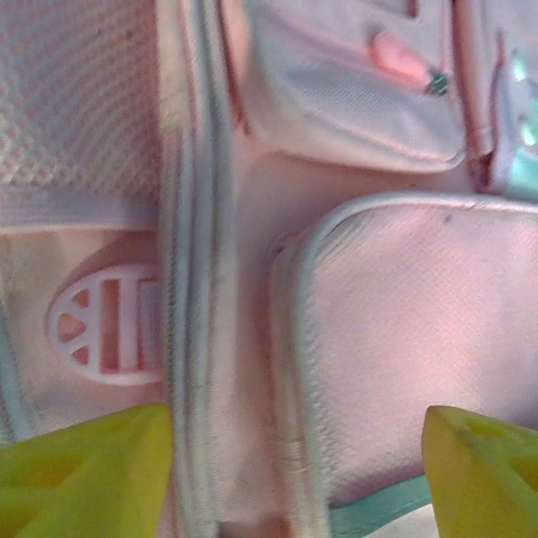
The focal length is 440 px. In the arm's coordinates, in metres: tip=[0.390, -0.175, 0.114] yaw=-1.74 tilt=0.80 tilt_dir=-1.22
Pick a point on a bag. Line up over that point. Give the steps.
Bag: at (296, 223)
Going straight down, the gripper lands at: (212, 383)
Gap right in the picture ≈ 0.037 m
Gap up in the picture ≈ 0.044 m
Picture right, in the arm's axes = (cos(yaw), sin(yaw)) = (cos(-1.74), sin(-1.74)) = (-0.168, -0.986)
Picture up, in the arm's axes = (-sin(yaw), cos(yaw)) = (0.986, -0.168)
Move = gap right × picture right + gap up × picture up = 0.037 × (-0.168, -0.986) + 0.044 × (0.986, -0.168) = (0.037, -0.044) m
Target = tip + move = (0.390, -0.175) + (0.037, -0.044) = (0.427, -0.219) m
Distance to move = √(0.037² + (-0.044)²) = 0.057 m
Lined up already (within 0.02 m)? 0.057 ≥ 0.02, so no
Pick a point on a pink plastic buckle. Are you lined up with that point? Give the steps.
Pink plastic buckle: at (102, 322)
Going straight down, the gripper lands at: (212, 383)
Gap right in the picture ≈ -0.022 m
Gap up in the picture ≈ 0.017 m
Picture right, in the arm's axes = (cos(yaw), sin(yaw)) = (cos(-1.74), sin(-1.74)) = (-0.168, -0.986)
Picture up, in the arm's axes = (-sin(yaw), cos(yaw)) = (0.986, -0.168)
Move = gap right × picture right + gap up × picture up = -0.022 × (-0.168, -0.986) + 0.017 × (0.986, -0.168) = (0.020, 0.019) m
Target = tip + move = (0.390, -0.175) + (0.020, 0.019) = (0.410, -0.156) m
Distance to move = √(0.020² + 0.019²) = 0.028 m
Lined up (within 0.02 m)? 0.028 ≥ 0.02, so no
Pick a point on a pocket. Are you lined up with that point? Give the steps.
Pocket: at (343, 83)
Going straight down, the gripper lands at: (212, 383)
Gap right in the picture ≈ 0.048 m
Gap up in the picture ≈ 0.088 m
Picture right, in the arm's axes = (cos(yaw), sin(yaw)) = (cos(-1.74), sin(-1.74)) = (-0.168, -0.986)
Picture up, in the arm's axes = (-sin(yaw), cos(yaw)) = (0.986, -0.168)
Move = gap right × picture right + gap up × picture up = 0.048 × (-0.168, -0.986) + 0.088 × (0.986, -0.168) = (0.079, -0.062) m
Target = tip + move = (0.390, -0.175) + (0.079, -0.062) = (0.469, -0.237) m
Distance to move = √(0.079² + (-0.062)²) = 0.100 m
Lined up (within 0.02 m)? 0.100 ≥ 0.02, so no
